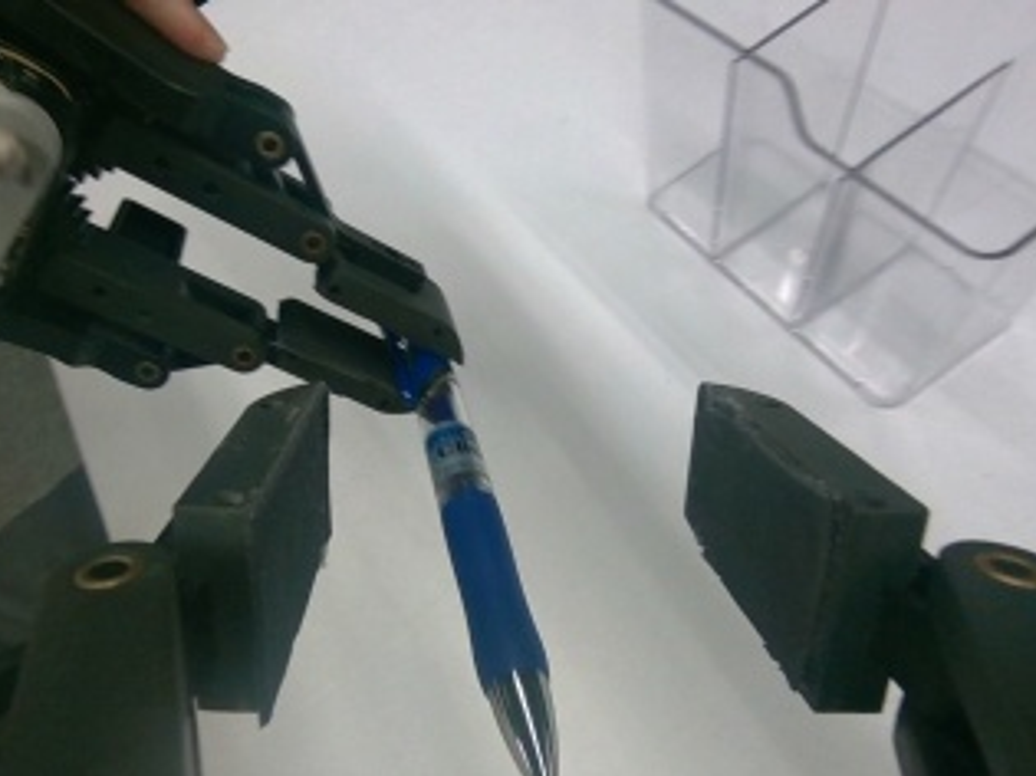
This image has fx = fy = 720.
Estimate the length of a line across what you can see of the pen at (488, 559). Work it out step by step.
True size ≈ 1.0 cm
Edge pixels: (456, 568), (511, 554)
Size in pixels = √((511 - 456)² + (568 - 554)²) = 57 px
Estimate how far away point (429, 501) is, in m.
0.27
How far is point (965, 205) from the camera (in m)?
0.25
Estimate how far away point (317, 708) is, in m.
0.24
